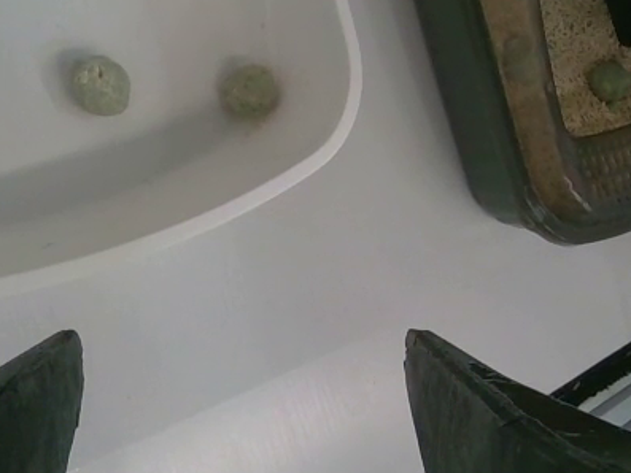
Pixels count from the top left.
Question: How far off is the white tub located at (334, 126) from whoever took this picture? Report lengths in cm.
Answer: About 32.2 centimetres.

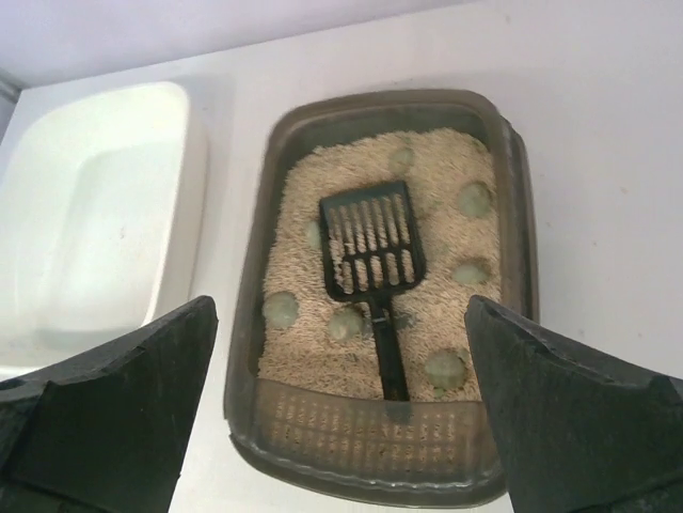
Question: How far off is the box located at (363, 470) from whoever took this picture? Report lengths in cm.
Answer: About 31.2 centimetres.

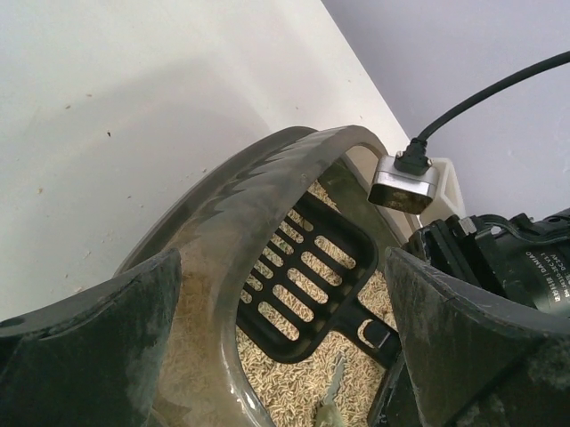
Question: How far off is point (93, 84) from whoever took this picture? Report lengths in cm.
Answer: About 24.1 centimetres.

